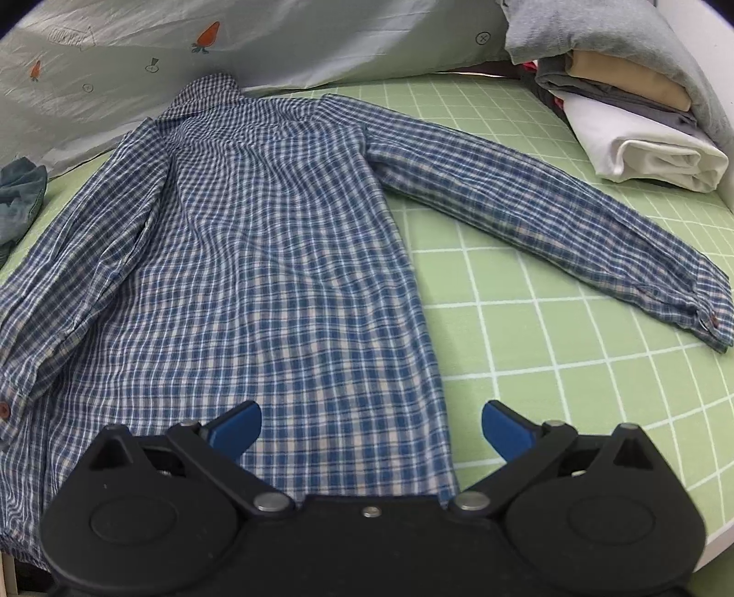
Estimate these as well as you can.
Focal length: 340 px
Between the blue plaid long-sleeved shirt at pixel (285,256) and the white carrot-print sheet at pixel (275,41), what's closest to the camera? blue plaid long-sleeved shirt
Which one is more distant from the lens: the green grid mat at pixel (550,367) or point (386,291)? point (386,291)
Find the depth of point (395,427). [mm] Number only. 160
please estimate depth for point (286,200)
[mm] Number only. 279
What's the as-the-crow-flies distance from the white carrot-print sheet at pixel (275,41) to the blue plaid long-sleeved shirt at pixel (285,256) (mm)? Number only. 444
